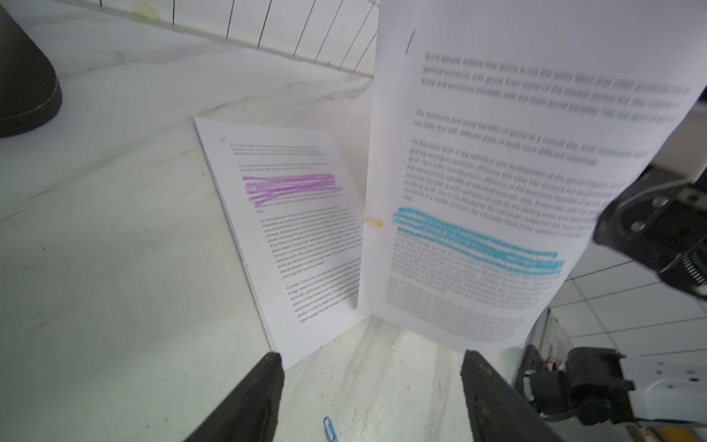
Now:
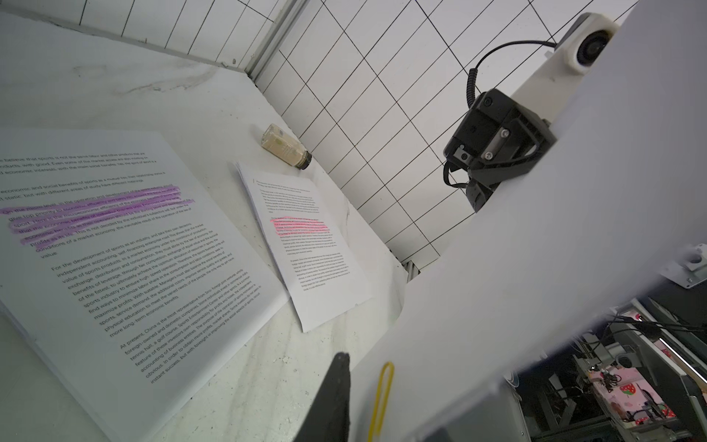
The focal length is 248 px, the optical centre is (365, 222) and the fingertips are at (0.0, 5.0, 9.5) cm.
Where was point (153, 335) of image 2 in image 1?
[305, 286]
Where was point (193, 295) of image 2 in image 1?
[333, 265]
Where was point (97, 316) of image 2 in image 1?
[277, 260]
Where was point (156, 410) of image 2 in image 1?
[299, 345]
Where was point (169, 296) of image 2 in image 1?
[319, 260]
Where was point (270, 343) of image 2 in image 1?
[383, 327]
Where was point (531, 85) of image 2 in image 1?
out of view
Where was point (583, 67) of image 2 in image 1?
out of view
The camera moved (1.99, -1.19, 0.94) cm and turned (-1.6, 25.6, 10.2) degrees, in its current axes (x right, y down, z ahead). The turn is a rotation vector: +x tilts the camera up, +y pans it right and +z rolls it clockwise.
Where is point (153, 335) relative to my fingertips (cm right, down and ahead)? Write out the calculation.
Match in image 1: (305, 286)
Lens distortion: small
With the camera's turn undone = (305, 286) rotated by (1.6, -25.6, -10.2) degrees = (181, 316)
Disparity in x = 181 − 153 = 28 px
Pixels from centre = 181 − 365 = -184 px
Depth = (focal length × move right − pixels from centre × move ahead) ÷ disparity = (248 × 1.99 − (-184) × 0.94) ÷ 28 = (493.52 − (-172.96)) ÷ 28 = 666.48 ÷ 28 = 23.8 cm
Right of the camera ≈ -20.5 cm
Down from the camera ≈ 10.2 cm
Offset = (right, down, depth) − fingertips = (-20.5, 10.2, 23.8) − (0.0, 5.0, 9.5) = (-20.5, 5.2, 14.3) cm
Between the fingers? no
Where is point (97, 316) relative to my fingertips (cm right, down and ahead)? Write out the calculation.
Match in image 1: (277, 260)
Lens distortion: small
With the camera's turn undone = (277, 260) rotated by (1.6, -25.6, -10.2) degrees = (130, 296)
Disparity in x = 130 − 97 = 33 px
Pixels from centre = 130 − 365 = -235 px
Depth = (focal length × move right − pixels from centre × move ahead) ÷ disparity = (248 × 1.99 − (-235) × 0.94) ÷ 33 = (493.52 − (-220.9)) ÷ 33 = 714.42 ÷ 33 = 21.6 cm
Right of the camera ≈ -23.5 cm
Down from the camera ≈ 7.7 cm
Offset = (right, down, depth) − fingertips = (-23.5, 7.7, 21.6) − (0.0, 5.0, 9.5) = (-23.5, 2.7, 12.1) cm
Between the fingers? no
